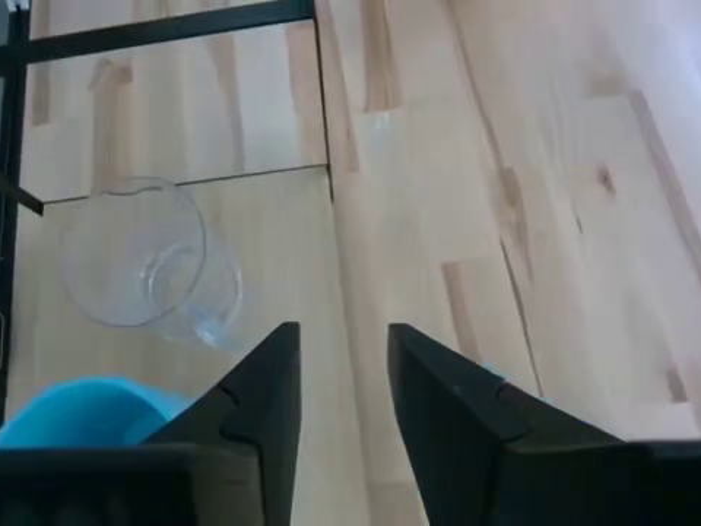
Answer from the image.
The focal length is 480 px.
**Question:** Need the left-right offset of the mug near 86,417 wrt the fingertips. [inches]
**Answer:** 4.6 inches left

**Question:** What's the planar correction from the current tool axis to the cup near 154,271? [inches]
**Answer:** 4.4 inches left, then 2.3 inches down

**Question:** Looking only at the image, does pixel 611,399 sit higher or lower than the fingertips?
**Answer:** lower

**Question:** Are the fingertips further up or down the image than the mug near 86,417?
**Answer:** up

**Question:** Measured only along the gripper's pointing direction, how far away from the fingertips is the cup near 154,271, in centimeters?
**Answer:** 18.8 centimeters

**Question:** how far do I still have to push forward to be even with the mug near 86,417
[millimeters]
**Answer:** 89 millimeters

